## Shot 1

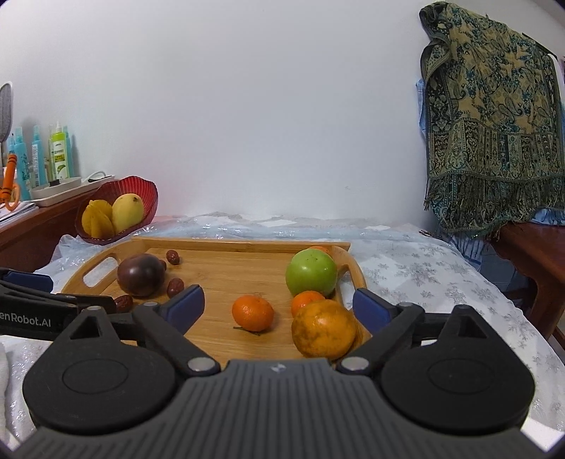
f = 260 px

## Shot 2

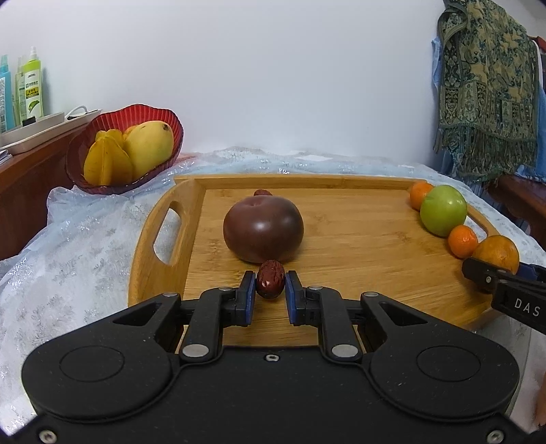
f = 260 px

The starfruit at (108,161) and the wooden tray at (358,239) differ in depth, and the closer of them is the wooden tray.
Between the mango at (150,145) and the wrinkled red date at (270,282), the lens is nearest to the wrinkled red date.
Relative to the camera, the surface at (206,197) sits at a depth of 30.5 centimetres.
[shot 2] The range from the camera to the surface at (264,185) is 33.2 centimetres.
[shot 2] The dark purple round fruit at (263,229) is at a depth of 18.9 centimetres.
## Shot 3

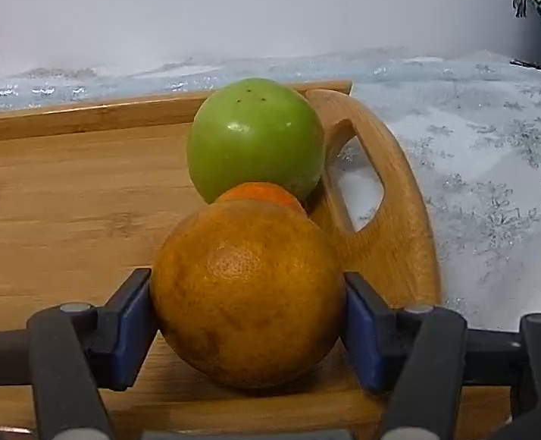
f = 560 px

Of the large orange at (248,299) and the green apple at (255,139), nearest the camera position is the large orange.
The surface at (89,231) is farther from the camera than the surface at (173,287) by 12.2 centimetres.
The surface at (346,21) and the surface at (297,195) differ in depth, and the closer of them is the surface at (297,195).
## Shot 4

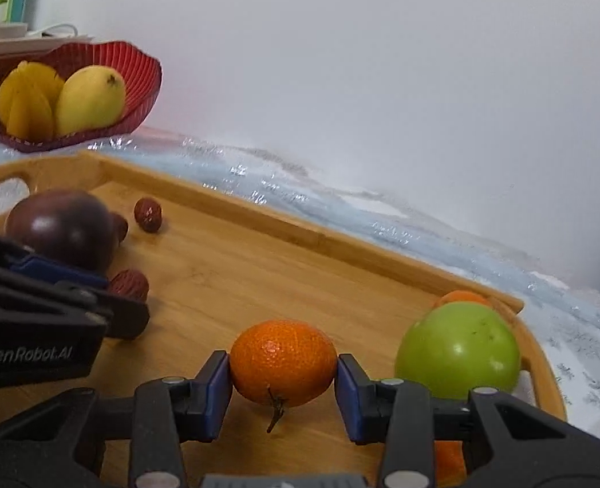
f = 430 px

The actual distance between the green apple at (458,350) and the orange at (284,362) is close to 8.0 centimetres.
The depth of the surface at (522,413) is 7.8 centimetres.
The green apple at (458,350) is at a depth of 16.4 centimetres.
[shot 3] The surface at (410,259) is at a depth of 16.9 centimetres.
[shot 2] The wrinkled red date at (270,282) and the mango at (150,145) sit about 28.7 centimetres from each other.
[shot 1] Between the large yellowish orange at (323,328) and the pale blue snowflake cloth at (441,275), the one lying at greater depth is the pale blue snowflake cloth.
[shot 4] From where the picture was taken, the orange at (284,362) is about 12.7 centimetres away.
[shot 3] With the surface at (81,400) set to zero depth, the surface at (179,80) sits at 41.6 centimetres.
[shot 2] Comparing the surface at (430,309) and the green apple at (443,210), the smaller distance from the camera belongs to the surface at (430,309).
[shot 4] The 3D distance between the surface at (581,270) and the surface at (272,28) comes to 58.9 centimetres.
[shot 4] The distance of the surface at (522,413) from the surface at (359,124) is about 54.6 centimetres.
